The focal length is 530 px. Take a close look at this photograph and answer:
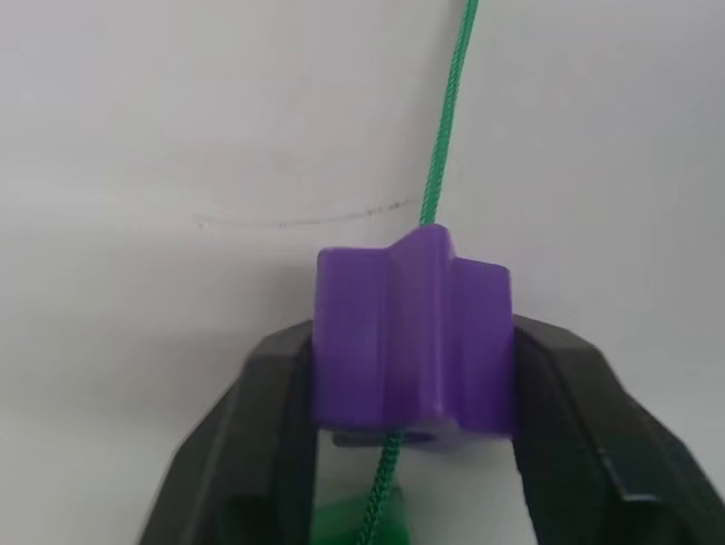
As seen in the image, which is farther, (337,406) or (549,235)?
(549,235)

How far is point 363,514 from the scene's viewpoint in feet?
0.293

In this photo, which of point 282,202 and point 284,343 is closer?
point 284,343

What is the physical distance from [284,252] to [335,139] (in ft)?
0.092

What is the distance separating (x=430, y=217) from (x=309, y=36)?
53mm

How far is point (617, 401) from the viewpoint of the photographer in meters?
0.065

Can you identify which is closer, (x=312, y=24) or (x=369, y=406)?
(x=369, y=406)

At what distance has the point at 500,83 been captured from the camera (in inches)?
4.55

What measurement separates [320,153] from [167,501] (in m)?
0.080

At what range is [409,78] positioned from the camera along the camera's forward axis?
0.121 meters

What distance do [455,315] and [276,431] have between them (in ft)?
0.102

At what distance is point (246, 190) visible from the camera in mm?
119

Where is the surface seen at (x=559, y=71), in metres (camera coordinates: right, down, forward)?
(0.043, -0.044, 0.115)

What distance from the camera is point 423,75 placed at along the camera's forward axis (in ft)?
0.396

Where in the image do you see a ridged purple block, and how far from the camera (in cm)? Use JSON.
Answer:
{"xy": [413, 335], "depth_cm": 7.4}

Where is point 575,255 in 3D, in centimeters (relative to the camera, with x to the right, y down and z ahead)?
(4.4, -0.4, 10.9)

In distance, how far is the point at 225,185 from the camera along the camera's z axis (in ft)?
0.390

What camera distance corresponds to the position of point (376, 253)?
0.089m
